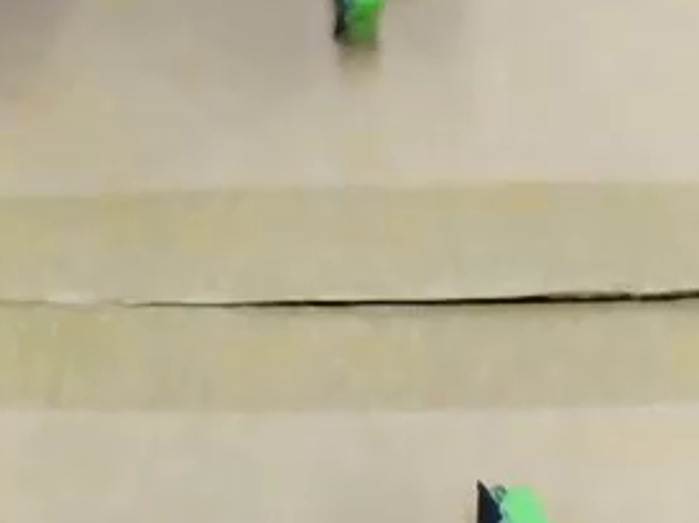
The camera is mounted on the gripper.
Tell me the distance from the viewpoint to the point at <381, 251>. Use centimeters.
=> Approximately 18.4 centimeters
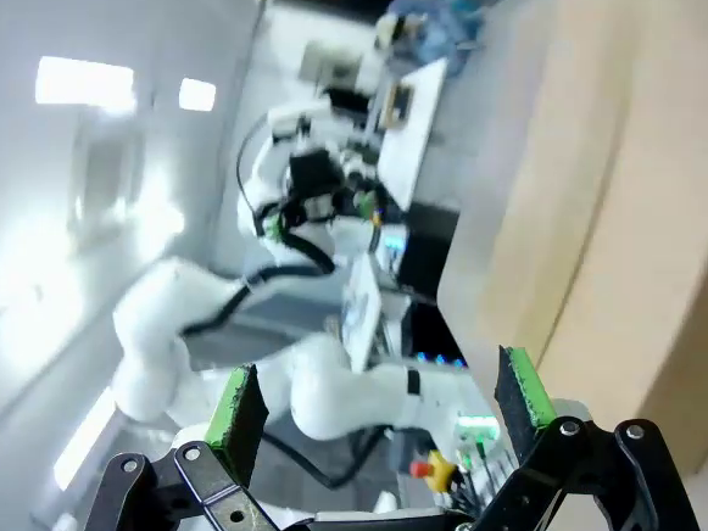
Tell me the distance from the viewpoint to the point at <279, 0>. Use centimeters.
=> Approximately 466.1 centimeters
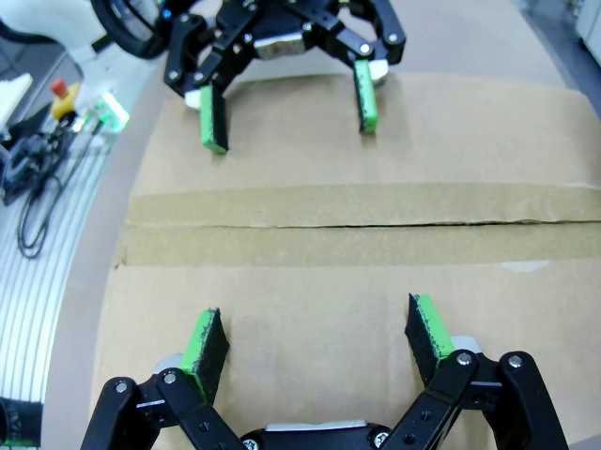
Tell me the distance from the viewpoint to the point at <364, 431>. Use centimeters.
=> Approximately 7.6 centimeters
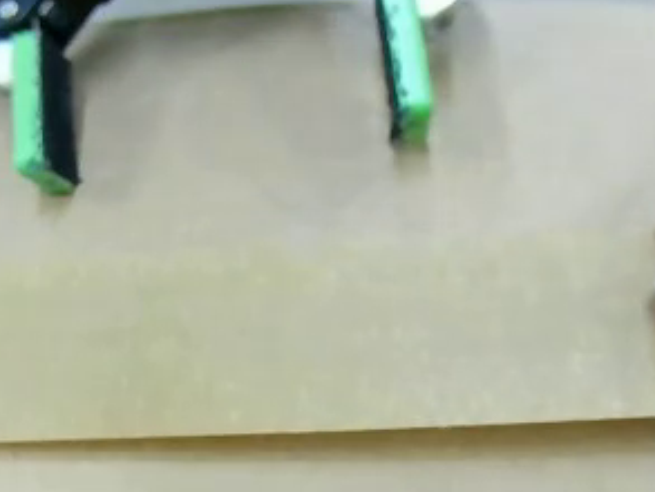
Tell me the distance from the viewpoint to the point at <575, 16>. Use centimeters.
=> Approximately 24.1 centimeters
